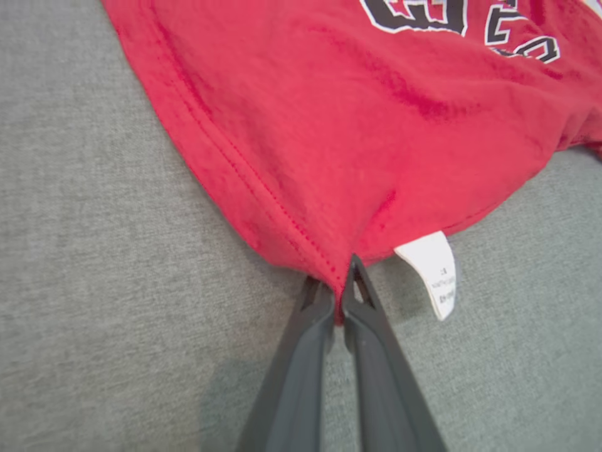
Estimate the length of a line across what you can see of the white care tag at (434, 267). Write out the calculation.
True size ~ 2.7 cm
Edges: (417, 240), (454, 298)
Size in the image = sqrt((454 - 417)**2 + (298 - 240)**2) = 69 px
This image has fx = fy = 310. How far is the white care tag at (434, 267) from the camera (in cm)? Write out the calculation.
Depth = focal length * true size / size in the image = 310 * 2.7 / 69 = 12.1 cm
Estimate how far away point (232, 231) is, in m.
0.12
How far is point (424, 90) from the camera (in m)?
0.16
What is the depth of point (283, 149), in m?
0.12
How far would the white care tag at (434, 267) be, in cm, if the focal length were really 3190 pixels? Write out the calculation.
Depth = focal length * true size / size in the image = 3190 * 2.7 / 69 = 124.8 cm
